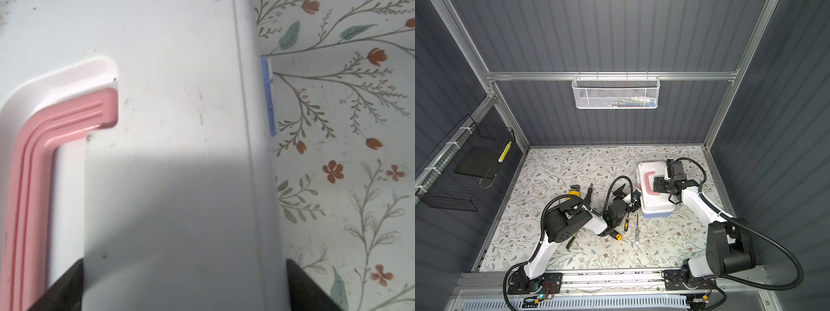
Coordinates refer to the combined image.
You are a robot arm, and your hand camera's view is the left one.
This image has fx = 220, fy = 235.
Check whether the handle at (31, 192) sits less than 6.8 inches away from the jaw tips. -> yes
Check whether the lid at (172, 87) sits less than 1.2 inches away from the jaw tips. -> no
